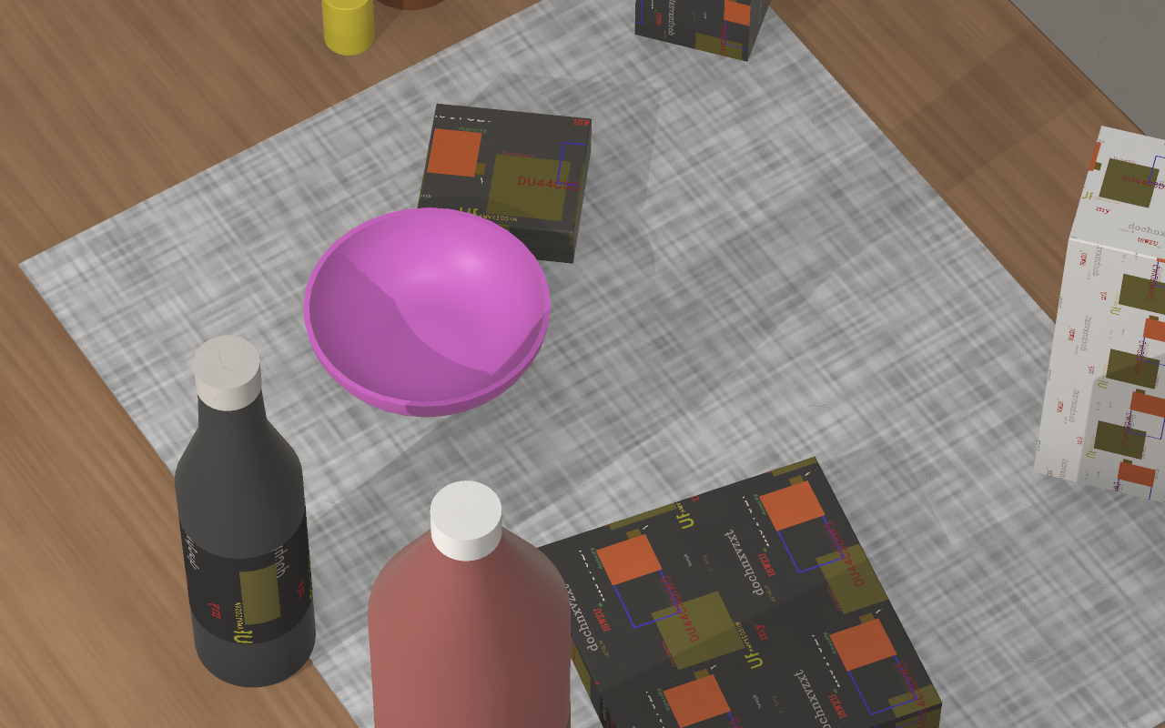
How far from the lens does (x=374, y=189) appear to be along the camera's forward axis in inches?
92.88

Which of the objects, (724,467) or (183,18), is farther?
(183,18)

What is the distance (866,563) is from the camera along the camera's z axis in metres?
2.191

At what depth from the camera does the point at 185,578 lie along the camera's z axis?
7.279ft

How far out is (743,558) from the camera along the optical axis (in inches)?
86.32

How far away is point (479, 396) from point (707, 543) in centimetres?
13.9

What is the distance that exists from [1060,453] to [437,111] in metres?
0.383

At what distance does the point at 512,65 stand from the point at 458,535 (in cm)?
59.8

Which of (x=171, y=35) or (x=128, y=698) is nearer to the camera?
(x=128, y=698)

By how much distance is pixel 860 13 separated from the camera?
2435 millimetres

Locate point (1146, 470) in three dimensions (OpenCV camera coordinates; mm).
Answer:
(282, 53, 2225)

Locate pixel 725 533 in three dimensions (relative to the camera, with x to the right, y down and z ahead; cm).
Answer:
(7.1, 8.4, 220.1)

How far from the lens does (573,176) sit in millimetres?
2330

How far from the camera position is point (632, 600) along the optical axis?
2.178 meters

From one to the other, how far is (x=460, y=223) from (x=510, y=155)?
0.184 ft

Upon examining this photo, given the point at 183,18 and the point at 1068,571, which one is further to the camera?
the point at 183,18

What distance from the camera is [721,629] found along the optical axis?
85.37 inches
